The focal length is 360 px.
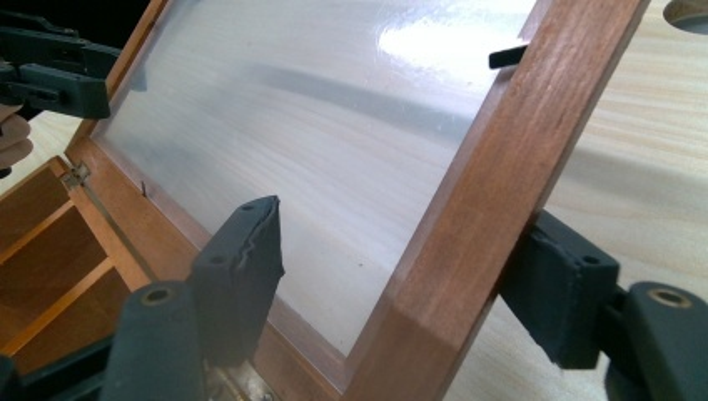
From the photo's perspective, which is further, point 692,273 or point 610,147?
point 610,147

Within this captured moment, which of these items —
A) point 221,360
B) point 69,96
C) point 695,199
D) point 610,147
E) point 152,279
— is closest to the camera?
point 221,360

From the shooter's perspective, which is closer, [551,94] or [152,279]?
[551,94]

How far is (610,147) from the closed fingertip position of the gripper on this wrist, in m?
0.127

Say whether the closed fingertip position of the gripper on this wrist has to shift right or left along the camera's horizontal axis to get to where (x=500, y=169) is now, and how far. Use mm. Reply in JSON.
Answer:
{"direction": "right", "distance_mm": 20}

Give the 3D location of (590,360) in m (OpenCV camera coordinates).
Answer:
(0.042, 0.029, 0.065)

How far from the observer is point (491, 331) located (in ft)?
0.444

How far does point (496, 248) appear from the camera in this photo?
0.066 meters

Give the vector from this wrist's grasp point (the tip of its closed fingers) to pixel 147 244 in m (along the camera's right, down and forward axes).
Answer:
(-0.090, 0.011, 0.030)

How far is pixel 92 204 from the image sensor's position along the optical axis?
0.175m

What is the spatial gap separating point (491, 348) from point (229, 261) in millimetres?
108

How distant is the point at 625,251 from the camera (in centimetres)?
13.8

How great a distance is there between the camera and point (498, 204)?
68 mm

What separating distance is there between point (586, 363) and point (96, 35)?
3.122ft

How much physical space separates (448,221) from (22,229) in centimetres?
25.2

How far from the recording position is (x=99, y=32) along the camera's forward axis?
73.9cm

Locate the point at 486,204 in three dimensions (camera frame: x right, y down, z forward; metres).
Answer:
(0.026, 0.001, 0.069)

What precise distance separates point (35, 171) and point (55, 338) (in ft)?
0.440

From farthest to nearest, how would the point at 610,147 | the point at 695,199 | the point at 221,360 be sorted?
1. the point at 610,147
2. the point at 695,199
3. the point at 221,360

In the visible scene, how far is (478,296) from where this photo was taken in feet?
0.215

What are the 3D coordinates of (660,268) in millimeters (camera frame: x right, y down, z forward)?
(111, 25, 131)

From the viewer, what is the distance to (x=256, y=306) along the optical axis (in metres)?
0.074

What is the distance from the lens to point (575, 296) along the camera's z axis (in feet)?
0.199

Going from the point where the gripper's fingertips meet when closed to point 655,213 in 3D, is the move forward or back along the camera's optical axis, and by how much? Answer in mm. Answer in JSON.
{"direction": "forward", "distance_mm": 30}

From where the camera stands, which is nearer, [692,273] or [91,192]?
[692,273]

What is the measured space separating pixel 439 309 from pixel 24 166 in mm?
457

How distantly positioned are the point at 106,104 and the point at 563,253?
0.772 ft
